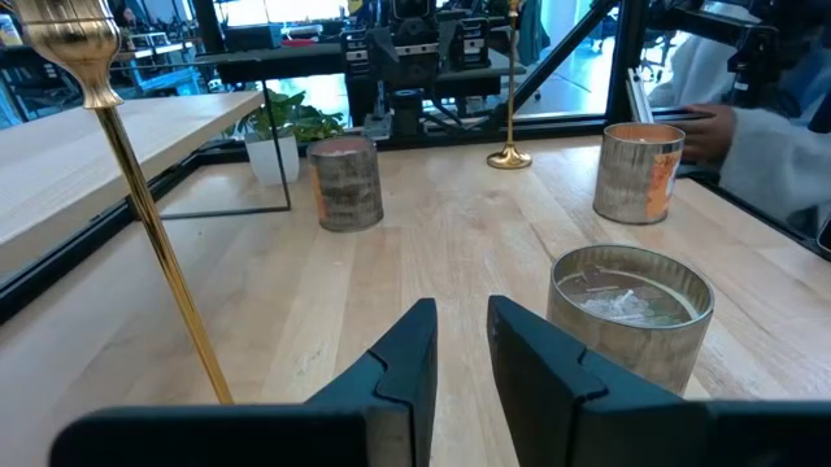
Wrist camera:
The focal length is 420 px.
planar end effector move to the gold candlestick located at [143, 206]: 4 in to the left and 1 in up.
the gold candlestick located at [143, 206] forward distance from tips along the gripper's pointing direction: 2 in.
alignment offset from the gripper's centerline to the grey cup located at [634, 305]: 4 in to the right and 2 in down.
